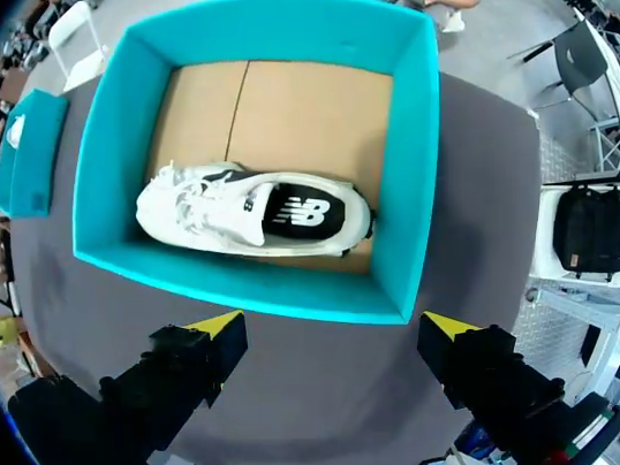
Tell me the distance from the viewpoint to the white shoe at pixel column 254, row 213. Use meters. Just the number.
0.191

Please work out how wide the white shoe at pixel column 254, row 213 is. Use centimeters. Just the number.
7.3

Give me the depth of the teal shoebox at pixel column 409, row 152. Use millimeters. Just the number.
213

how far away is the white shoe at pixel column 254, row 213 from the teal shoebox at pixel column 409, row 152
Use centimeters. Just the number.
15.0

